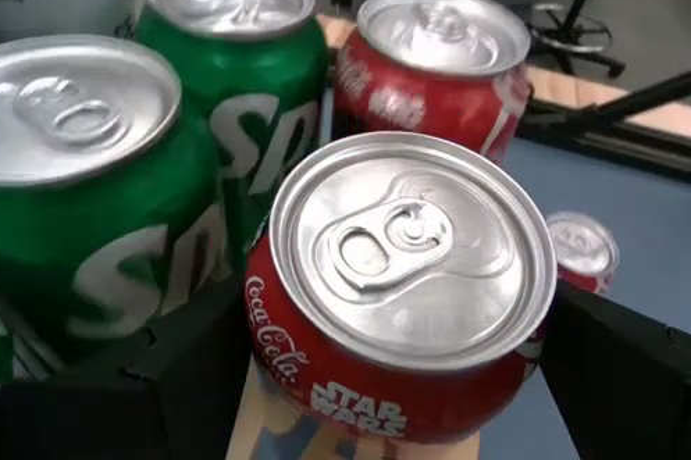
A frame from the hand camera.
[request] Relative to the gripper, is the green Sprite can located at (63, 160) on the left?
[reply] yep
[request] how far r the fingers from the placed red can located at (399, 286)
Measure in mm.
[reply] around 28 mm
